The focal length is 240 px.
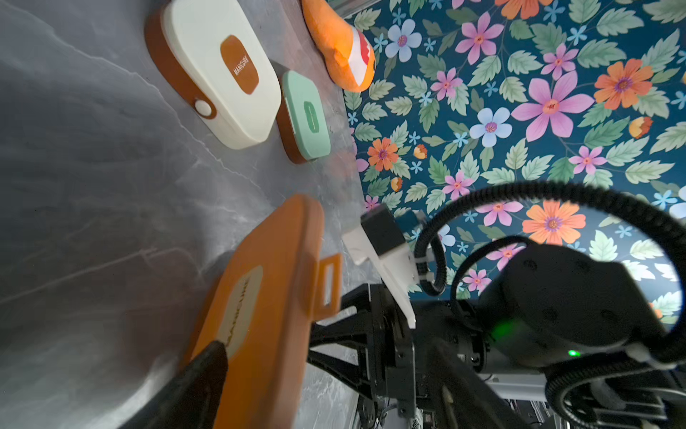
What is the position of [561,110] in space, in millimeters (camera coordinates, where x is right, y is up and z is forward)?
(533, 229, 553)

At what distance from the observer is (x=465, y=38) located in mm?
584

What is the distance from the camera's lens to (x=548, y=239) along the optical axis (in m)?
0.62

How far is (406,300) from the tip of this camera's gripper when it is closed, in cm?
10.7

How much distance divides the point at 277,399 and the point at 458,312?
0.16m

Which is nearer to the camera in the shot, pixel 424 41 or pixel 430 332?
pixel 430 332

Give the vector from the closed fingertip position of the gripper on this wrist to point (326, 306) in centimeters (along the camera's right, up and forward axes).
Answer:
(-0.3, 1.0, 1.8)

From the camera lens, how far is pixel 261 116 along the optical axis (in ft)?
0.75

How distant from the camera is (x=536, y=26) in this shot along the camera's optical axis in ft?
1.76

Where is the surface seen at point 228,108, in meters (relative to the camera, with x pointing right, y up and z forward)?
(-0.081, 0.079, 0.188)

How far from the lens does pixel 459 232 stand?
69.4 cm

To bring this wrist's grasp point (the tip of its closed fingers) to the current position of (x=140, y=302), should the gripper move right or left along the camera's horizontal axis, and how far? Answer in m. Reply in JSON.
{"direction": "left", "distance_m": 0.110}

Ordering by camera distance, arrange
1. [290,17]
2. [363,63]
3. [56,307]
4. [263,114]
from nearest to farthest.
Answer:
1. [56,307]
2. [263,114]
3. [290,17]
4. [363,63]

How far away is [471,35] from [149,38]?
69.1 cm

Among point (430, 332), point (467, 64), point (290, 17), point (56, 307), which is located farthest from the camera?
point (467, 64)

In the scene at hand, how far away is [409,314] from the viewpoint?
182mm

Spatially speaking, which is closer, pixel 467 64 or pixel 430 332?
pixel 430 332

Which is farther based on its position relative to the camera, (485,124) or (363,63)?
(485,124)

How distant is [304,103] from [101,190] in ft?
0.84

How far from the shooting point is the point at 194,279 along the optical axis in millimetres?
171

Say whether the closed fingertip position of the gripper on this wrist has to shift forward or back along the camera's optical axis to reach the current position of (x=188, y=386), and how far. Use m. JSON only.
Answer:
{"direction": "back", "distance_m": 0.025}

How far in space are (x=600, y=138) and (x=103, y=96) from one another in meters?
0.85

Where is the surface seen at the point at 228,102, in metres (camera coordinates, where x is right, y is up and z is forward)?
(-0.081, 0.084, 0.190)

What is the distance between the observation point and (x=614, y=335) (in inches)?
4.36

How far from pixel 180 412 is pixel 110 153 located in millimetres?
137

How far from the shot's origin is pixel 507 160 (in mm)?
609

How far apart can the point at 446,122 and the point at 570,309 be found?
615 millimetres
